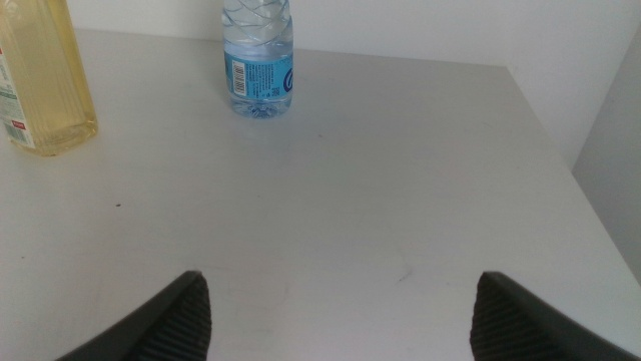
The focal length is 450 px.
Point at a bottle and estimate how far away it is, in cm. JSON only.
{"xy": [256, 19], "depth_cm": 40.4}
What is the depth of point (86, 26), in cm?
61.6
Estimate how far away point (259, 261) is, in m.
0.30
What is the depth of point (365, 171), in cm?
39.7
